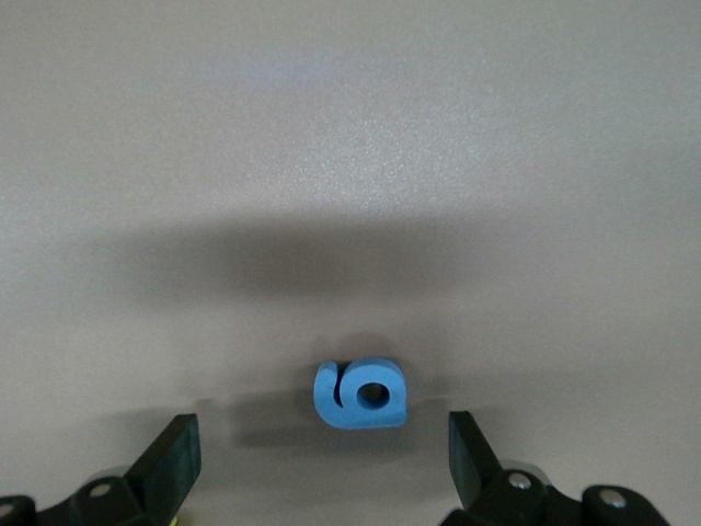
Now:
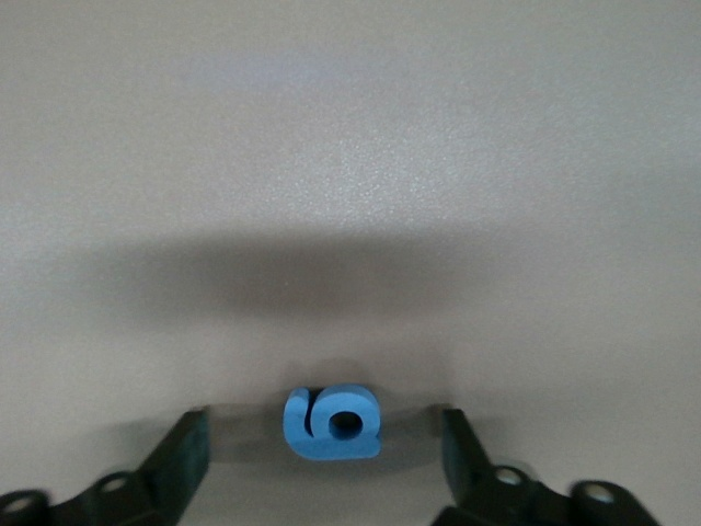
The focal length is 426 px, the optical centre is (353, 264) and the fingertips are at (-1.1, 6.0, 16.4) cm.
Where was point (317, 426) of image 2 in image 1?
[345, 397]
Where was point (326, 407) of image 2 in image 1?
[355, 378]
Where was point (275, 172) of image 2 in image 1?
[302, 153]
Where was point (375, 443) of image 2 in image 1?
[402, 412]
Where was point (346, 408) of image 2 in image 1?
[373, 379]
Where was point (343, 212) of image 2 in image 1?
[368, 191]
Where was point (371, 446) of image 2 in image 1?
[398, 415]
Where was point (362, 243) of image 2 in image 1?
[386, 222]
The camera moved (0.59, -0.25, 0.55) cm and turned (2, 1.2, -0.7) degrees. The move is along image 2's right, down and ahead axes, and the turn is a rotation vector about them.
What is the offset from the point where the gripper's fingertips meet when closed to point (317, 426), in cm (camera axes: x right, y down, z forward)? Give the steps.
Same point in image 1: (345, 397)
Lens distortion: small
Without the rotation = (345, 397) rotated by (-2, -1.2, 0.7) degrees = (334, 413)
Disparity in x = 334 - 317 = 17 px
Pixels from centre = 334 - 353 = -19 px
Depth = (focal length * move right - pixels from centre * move ahead) / disparity = (426 * 0.59 - (-19) * 0.55) / 17 = (251.34 - (-10.45)) / 17 = 261.79 / 17 = 15.4 cm
Right of the camera = (x - centre x) * depth / focal length = (317 - 353) * 15.4 / 426 = -1.3 cm
Down from the camera = (y - centre y) * depth / focal length = (426 - 264) * 15.4 / 426 = 5.9 cm
From the fingertips = (right, down, depth) - fingertips = (-1.3, 5.9, 15.4) - (-1.1, 6.0, 16.4) = (-0.2, -0.1, -1.0) cm
Between the fingers? yes
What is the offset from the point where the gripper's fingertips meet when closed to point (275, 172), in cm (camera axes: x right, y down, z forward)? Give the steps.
Same point in image 1: (302, 153)
Lens distortion: small
Without the rotation = (302, 153) rotated by (-2, -1.2, 0.7) degrees = (295, 168)
Disparity in x = 295 - 275 = 20 px
Pixels from centre = 295 - 353 = -58 px
Depth = (focal length * move right - pixels from centre * move ahead) / disparity = (426 * 0.59 - (-58) * 0.55) / 20 = (251.34 - (-31.9)) / 20 = 283.24 / 20 = 14.2 cm
Right of the camera = (x - centre x) * depth / focal length = (275 - 353) * 14.2 / 426 = -2.6 cm
Down from the camera = (y - centre y) * depth / focal length = (172 - 264) * 14.2 / 426 = -3.1 cm
From the fingertips = (right, down, depth) - fingertips = (-2.6, -3.1, 14.2) - (-1.1, 6.0, 16.4) = (-1.5, -9.1, -2.2) cm
Between the fingers? no
